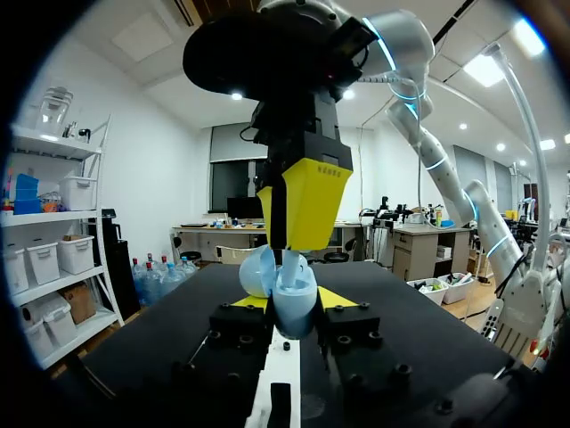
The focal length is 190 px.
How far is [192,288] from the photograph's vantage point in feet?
1.485

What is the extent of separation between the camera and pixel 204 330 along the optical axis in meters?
0.274

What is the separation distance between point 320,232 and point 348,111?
3.036 m

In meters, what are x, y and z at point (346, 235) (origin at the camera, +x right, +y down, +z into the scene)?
(0.775, 0.269, 2.702)

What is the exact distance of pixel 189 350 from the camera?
209 millimetres

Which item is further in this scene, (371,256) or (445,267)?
(371,256)

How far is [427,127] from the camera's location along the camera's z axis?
8.103 feet

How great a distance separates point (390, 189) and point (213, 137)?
10.571ft

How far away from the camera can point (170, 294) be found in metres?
0.391

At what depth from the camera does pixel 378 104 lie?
7.035ft

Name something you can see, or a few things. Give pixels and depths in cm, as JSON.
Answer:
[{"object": "case", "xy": [294, 299], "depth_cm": 8.4}]

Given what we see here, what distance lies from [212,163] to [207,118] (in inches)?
33.44

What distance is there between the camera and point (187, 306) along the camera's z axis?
350 mm

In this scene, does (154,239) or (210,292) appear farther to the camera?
(154,239)

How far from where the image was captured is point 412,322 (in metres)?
0.271

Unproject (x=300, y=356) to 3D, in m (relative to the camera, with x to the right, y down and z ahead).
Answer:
(0.010, 0.207, 0.225)

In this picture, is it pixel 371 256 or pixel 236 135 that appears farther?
pixel 236 135

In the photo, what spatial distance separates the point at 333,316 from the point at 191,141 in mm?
3536
